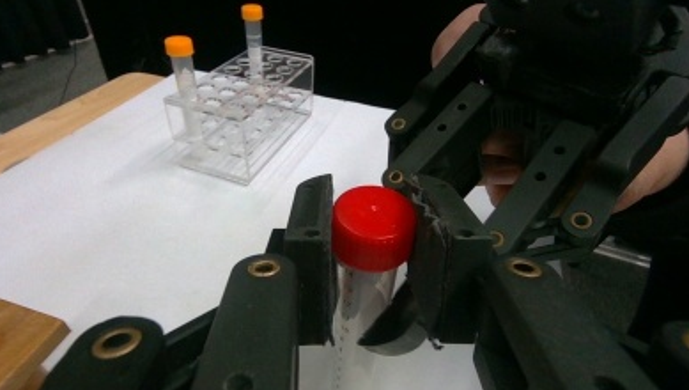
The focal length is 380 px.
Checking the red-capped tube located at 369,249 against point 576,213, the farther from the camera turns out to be point 576,213.
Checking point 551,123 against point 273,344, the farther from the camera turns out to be point 551,123.
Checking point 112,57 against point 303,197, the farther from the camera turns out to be point 112,57.
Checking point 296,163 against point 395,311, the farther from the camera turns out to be point 296,163.
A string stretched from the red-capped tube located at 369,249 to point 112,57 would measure 156.6 centimetres.
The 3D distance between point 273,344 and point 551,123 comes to 11.7 centimetres.
